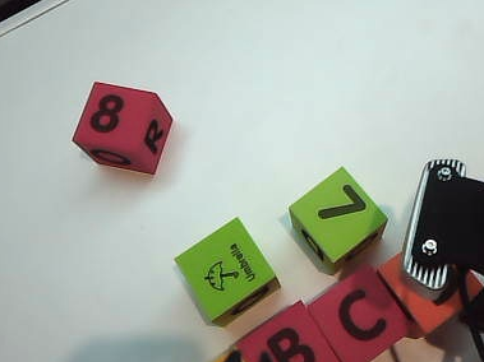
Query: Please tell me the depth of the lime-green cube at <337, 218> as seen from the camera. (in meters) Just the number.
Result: 0.400
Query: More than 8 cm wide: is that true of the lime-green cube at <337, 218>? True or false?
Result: false
